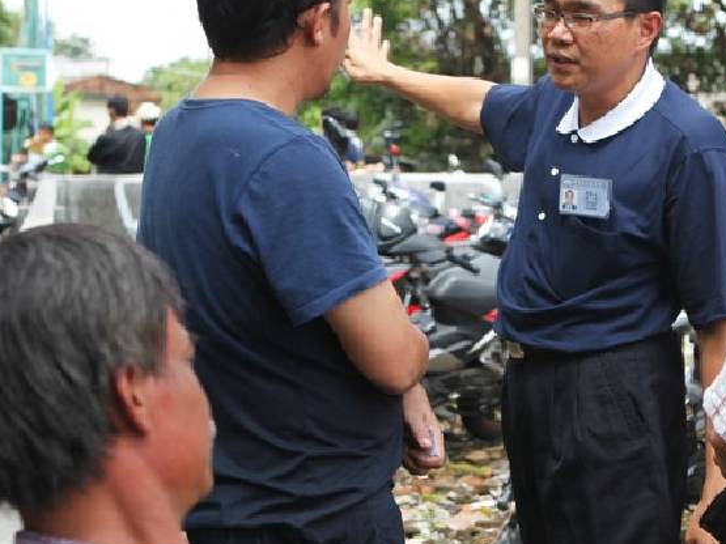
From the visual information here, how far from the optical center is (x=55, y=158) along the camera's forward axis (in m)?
16.5

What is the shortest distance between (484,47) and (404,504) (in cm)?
2180

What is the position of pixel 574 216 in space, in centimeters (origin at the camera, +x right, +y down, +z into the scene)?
(45, -12, 291)

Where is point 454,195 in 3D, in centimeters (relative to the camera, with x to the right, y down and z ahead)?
(88, -73, 1325)

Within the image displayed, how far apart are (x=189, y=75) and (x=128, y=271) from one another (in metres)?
53.8

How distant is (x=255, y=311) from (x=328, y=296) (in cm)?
16

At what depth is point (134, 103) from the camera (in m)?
58.3

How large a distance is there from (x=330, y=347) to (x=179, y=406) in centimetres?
79

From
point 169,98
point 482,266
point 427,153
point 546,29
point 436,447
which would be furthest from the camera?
point 169,98

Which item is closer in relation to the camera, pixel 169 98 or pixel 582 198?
pixel 582 198

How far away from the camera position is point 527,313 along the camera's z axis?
302 centimetres

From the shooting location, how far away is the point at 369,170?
14.4 meters

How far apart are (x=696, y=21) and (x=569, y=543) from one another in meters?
19.4

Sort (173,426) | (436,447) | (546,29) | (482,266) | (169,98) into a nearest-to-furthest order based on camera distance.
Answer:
1. (173,426)
2. (436,447)
3. (546,29)
4. (482,266)
5. (169,98)

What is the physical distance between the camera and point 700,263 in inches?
111

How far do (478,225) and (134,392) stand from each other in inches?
316

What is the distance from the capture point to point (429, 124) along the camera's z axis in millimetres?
26668

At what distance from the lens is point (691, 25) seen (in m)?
21.3

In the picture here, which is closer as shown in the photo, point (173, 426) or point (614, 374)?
point (173, 426)

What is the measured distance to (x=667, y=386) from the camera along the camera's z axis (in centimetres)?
292

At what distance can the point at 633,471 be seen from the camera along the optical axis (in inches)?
113

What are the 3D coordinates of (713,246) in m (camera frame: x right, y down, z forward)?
(0.72, -0.05, 2.80)
